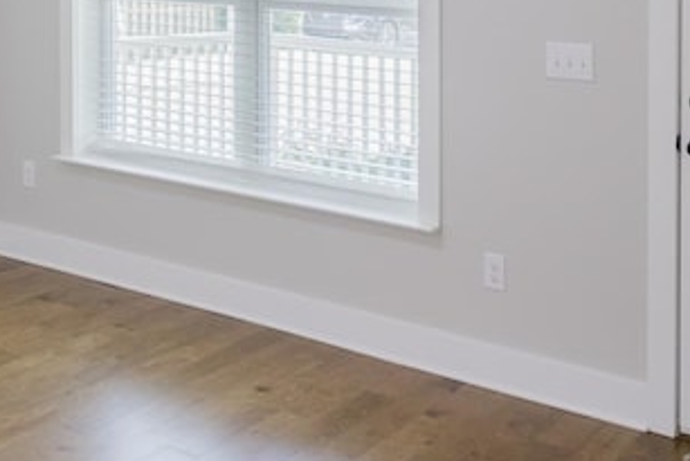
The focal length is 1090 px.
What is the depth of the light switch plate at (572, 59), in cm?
340.2
